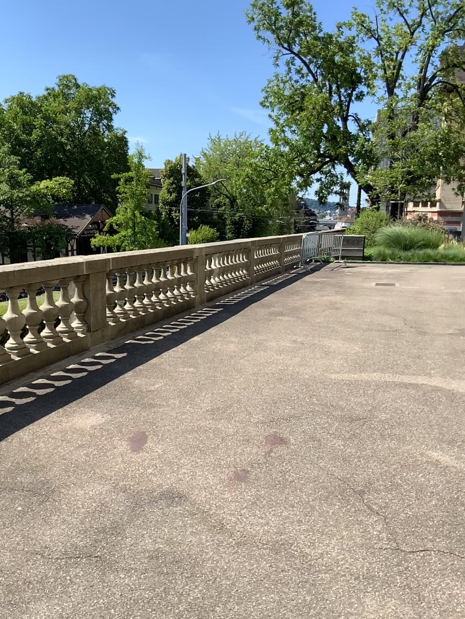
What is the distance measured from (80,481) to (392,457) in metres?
1.94

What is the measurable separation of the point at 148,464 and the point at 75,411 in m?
1.23

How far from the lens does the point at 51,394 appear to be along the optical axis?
15.0 ft

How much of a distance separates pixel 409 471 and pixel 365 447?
384mm

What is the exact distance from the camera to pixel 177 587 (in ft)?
6.97

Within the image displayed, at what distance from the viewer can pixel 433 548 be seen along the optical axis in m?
2.37

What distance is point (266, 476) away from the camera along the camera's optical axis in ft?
10.0

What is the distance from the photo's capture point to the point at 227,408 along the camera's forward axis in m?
4.21

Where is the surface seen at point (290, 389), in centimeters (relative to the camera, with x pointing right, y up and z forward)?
(54, -79, 467)

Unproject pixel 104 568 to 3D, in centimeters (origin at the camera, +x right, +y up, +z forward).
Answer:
(-56, -117, 227)

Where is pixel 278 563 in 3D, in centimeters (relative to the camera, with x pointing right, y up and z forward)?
(21, -115, 227)

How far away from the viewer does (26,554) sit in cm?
237

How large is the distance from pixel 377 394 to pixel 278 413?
96 centimetres

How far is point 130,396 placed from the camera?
4.53 meters

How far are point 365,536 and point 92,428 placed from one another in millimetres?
2163

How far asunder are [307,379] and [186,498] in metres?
2.33

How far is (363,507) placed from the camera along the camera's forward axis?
271cm

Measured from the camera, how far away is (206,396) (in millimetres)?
4523
